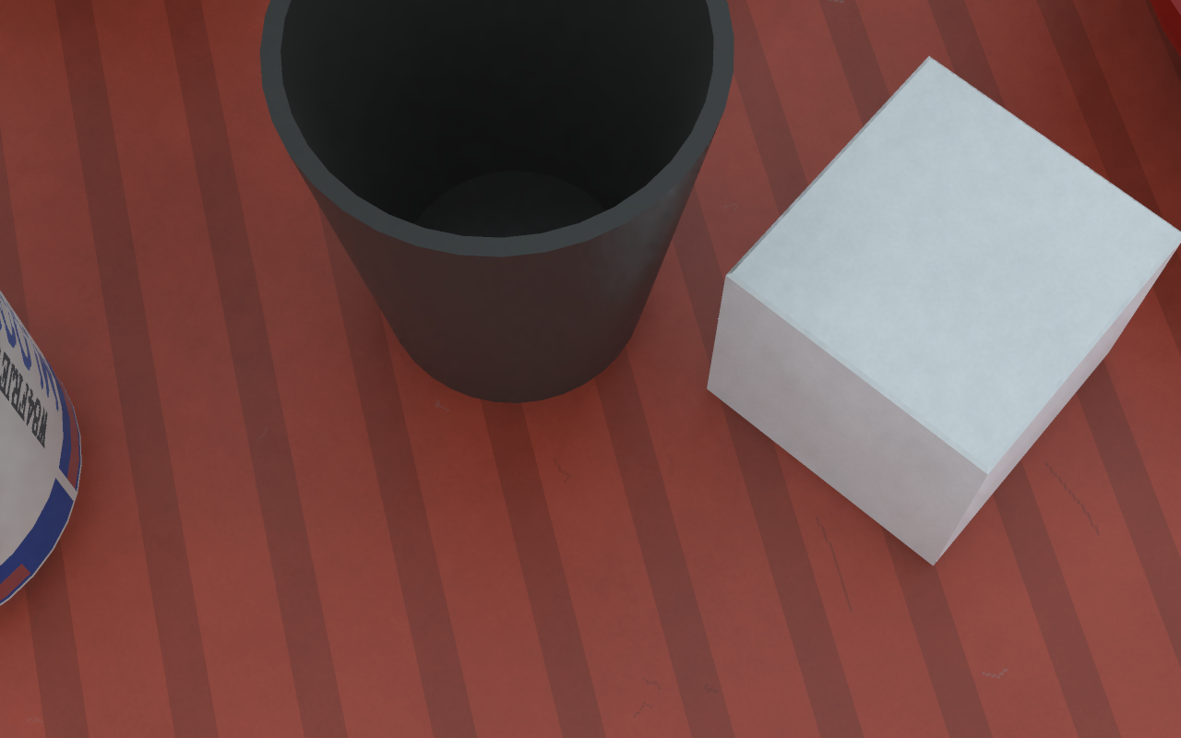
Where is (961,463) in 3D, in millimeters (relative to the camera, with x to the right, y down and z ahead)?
(57, 14, 285)

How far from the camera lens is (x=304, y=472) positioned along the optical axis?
0.33m

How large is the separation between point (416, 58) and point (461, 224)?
0.04 meters

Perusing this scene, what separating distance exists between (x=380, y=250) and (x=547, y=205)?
0.08 metres

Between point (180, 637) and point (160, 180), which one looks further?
point (160, 180)

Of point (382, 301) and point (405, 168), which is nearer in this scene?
point (382, 301)

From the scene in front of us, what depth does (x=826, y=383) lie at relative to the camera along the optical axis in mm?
298

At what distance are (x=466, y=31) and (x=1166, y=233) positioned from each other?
0.392 feet

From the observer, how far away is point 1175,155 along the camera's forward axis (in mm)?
358

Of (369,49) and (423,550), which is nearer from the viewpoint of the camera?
(369,49)

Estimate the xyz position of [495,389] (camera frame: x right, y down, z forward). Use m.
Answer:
(-0.017, 0.004, 0.329)

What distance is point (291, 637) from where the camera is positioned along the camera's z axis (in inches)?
12.59

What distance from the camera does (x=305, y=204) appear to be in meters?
0.35

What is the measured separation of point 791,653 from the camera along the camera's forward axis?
12.57 inches

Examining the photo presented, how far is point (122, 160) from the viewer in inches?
14.01

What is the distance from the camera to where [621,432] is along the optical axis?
33.5cm

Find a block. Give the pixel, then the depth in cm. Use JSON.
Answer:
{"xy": [932, 305], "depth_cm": 29.1}
